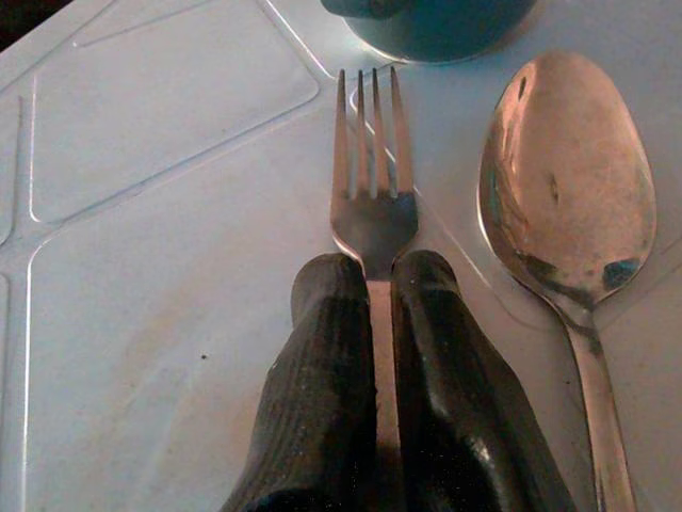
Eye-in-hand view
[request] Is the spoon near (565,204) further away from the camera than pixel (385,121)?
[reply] No
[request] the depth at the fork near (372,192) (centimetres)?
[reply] ~11.7 cm
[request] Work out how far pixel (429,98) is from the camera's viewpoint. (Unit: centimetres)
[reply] ~13.7 cm
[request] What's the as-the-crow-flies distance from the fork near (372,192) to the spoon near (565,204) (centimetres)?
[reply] ~4.7 cm
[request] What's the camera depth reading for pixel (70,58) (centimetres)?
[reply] ~18.0 cm
